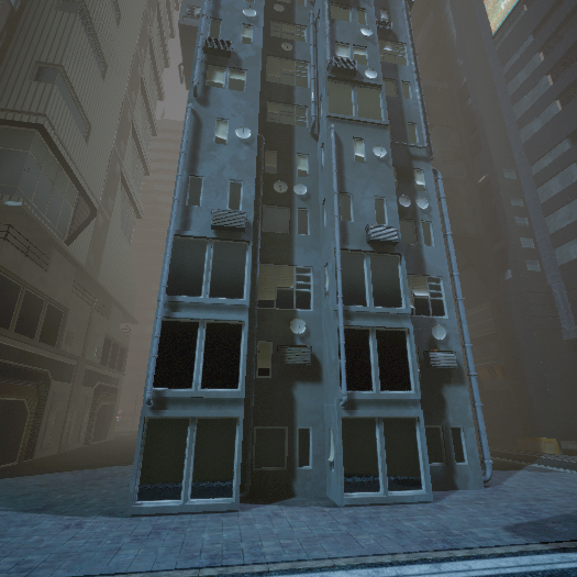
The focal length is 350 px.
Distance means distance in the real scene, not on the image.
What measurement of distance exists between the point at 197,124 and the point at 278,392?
11116 millimetres

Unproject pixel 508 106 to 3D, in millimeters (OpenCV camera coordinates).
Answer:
(20884, -17360, 32404)

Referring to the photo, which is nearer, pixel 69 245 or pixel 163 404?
pixel 163 404

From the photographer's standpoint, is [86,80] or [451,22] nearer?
[86,80]

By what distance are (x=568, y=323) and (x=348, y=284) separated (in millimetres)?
22266

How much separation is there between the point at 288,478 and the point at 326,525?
10.8ft

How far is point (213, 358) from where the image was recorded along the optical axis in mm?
11614

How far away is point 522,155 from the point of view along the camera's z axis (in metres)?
30.5

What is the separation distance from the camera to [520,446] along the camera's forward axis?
84.7ft

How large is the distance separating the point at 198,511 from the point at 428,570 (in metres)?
6.20

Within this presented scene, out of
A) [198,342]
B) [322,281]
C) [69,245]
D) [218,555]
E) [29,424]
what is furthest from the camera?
[69,245]

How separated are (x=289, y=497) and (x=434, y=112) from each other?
124ft

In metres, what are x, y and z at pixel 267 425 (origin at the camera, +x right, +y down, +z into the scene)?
(-0.72, 4.79, 12.52)

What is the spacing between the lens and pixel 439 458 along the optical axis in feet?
43.6

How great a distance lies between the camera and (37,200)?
2045 centimetres

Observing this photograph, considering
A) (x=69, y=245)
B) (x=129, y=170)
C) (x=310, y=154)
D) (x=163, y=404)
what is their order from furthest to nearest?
(x=129, y=170) > (x=69, y=245) > (x=310, y=154) > (x=163, y=404)

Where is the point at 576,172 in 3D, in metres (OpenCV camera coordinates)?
(21.96, -8.91, 26.07)

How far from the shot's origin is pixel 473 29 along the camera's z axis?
36.6m

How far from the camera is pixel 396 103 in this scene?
1872cm

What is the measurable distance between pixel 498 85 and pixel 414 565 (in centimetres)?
4125

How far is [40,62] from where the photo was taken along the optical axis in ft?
67.4

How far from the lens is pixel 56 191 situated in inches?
883

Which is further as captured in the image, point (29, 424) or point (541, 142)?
point (541, 142)
